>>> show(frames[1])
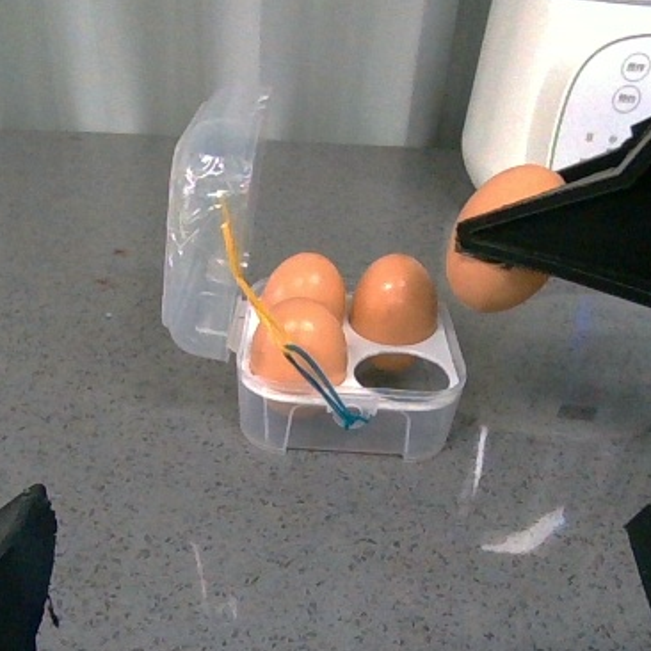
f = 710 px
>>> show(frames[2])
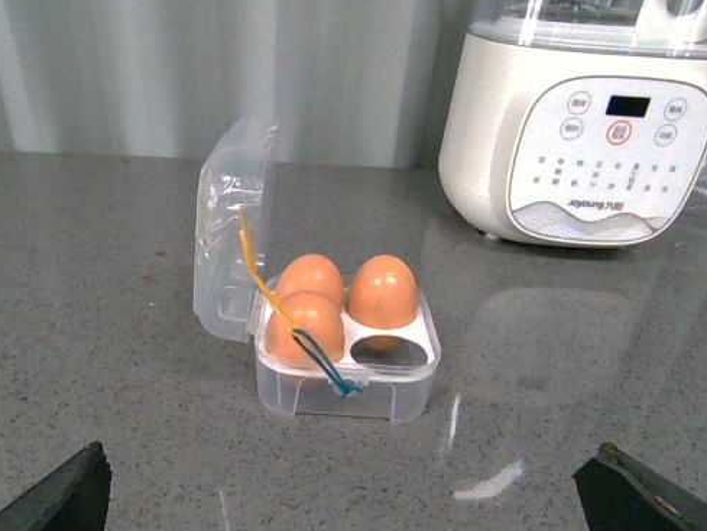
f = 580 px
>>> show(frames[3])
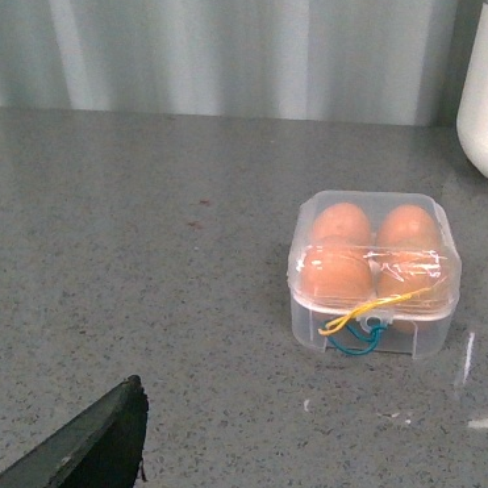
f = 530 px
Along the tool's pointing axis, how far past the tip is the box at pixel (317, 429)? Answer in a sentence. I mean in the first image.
For the fingertips to be even with the box at pixel (317, 429), the arm must advance 16.8 cm.
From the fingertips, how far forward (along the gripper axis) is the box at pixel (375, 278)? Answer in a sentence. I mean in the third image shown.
Looking down the gripper's axis, the fingertips are behind the box at pixel (375, 278) by 17.7 cm.
